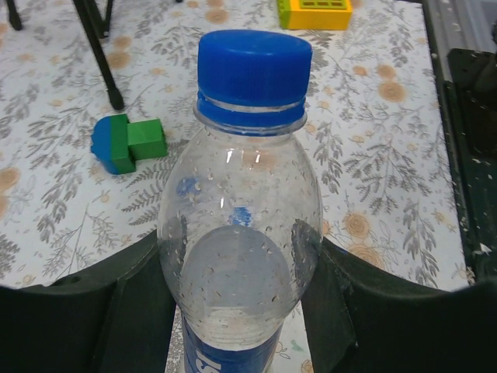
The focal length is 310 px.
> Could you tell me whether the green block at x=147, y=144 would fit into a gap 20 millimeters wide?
no
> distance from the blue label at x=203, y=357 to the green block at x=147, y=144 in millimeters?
270 millimeters
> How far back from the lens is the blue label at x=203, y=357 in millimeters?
121 millimeters
